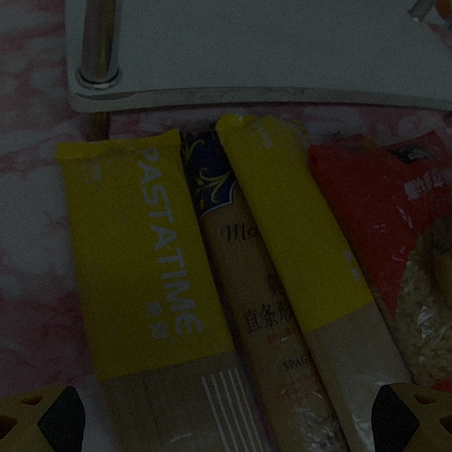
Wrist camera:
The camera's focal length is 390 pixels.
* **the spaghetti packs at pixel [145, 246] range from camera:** 22.8cm
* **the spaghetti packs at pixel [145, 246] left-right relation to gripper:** left
